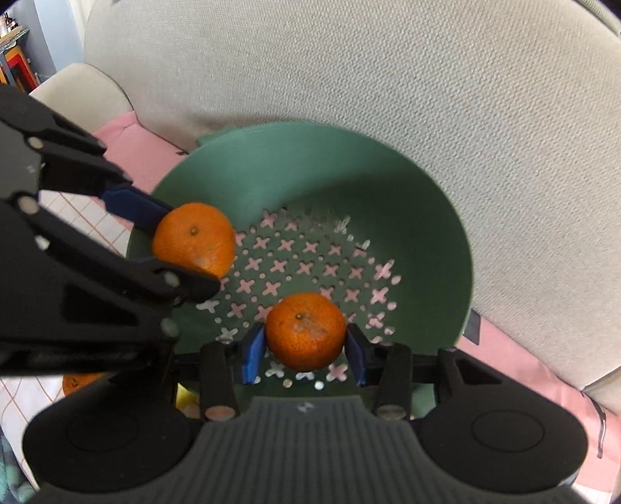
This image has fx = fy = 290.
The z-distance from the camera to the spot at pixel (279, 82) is 0.202 m.
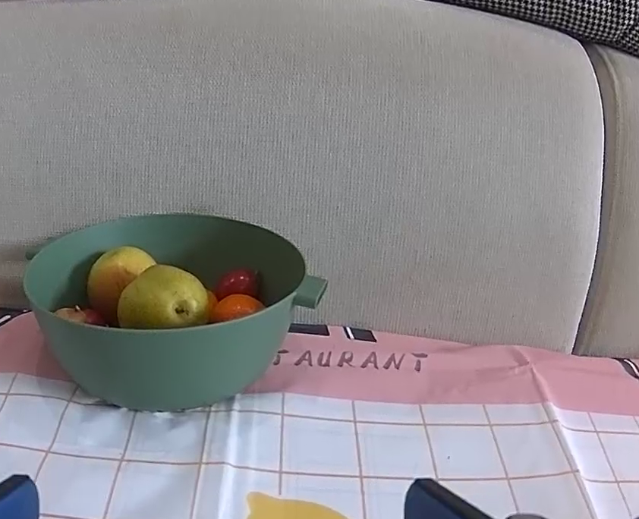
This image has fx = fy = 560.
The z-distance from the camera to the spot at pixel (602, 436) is 0.375 m.
